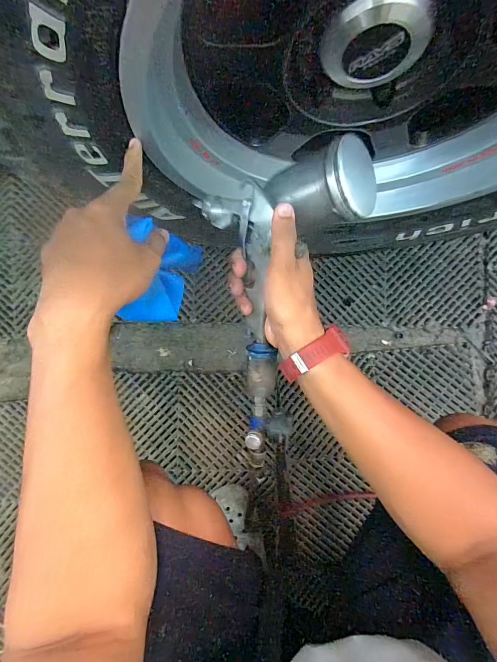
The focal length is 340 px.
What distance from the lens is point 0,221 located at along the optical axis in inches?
29.65

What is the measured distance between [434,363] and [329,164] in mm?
546

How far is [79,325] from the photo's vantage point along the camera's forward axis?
9.57 inches

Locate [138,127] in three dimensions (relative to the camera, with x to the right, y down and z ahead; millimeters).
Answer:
(-103, -191, 316)

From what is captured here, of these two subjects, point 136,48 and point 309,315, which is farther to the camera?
point 309,315

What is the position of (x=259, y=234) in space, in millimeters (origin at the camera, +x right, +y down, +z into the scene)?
(12, -102, 358)

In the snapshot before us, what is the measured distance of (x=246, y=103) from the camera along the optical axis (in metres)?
0.392

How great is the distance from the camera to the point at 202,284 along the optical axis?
0.722 metres

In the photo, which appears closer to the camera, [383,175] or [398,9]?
[398,9]

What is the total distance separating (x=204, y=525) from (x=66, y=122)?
392 mm

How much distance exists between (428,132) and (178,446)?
673 mm

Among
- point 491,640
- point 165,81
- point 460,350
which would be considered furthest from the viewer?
point 460,350

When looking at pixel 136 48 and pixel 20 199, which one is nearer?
pixel 136 48

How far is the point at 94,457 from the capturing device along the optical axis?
243 millimetres

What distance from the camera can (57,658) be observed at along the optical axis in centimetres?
20.2

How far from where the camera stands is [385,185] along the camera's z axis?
0.522 m

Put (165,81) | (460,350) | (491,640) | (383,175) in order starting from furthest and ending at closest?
(460,350) > (383,175) > (165,81) > (491,640)

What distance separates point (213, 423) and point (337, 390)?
1.442ft

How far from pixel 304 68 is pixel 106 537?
0.473 m

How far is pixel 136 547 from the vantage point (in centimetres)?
24.5

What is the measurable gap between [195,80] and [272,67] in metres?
0.085

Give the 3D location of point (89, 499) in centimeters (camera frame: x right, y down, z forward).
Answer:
(-11.1, 11.8, 23.6)

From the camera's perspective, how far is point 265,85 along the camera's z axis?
37.7 cm
